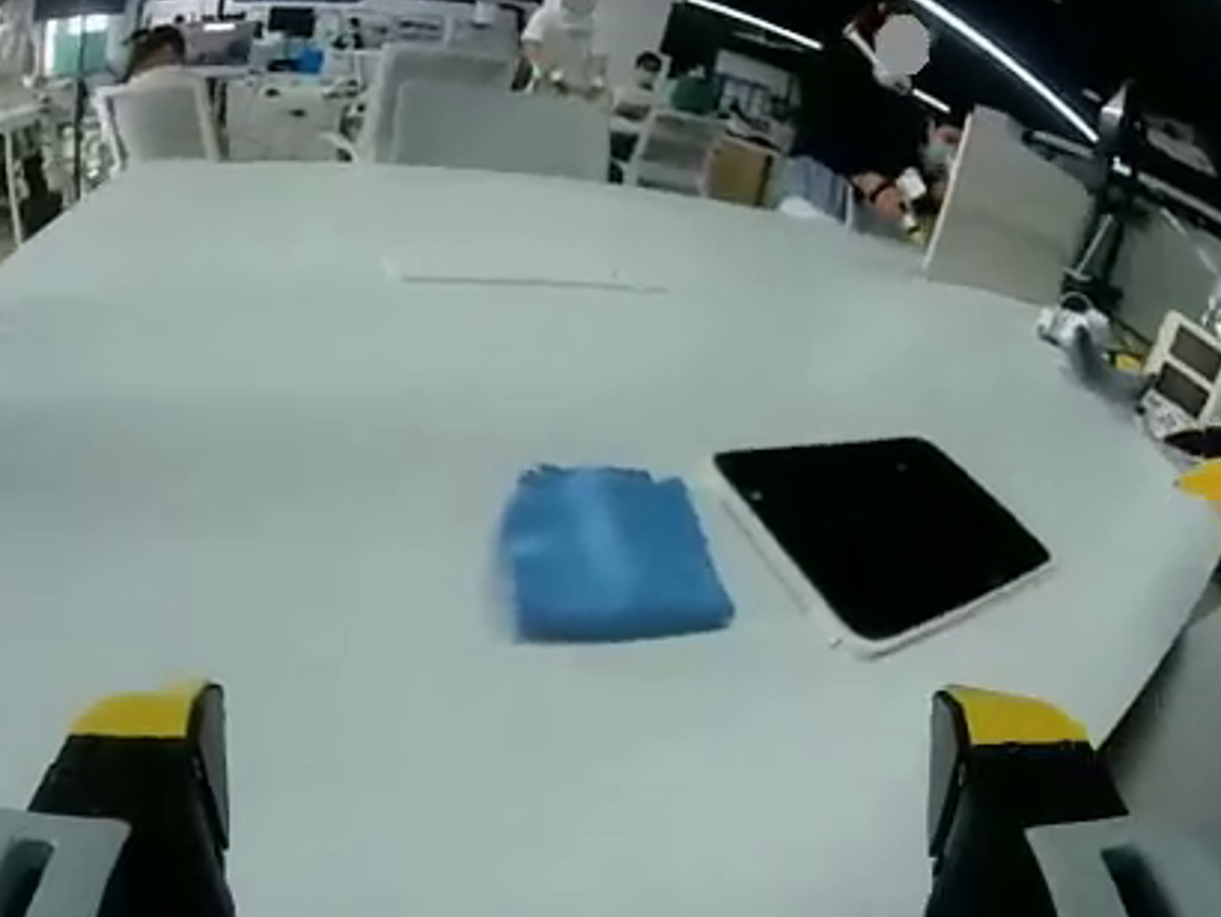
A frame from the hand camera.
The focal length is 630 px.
Q1. Confirm or deny: the soft blue cleaning cloth at <603, 543> is wider than 0.06 meters.
A1. yep

Q2. Find the distance between the soft blue cleaning cloth at <603, 543> and the camera. (Unit: meters) Just the number.
A2. 0.288

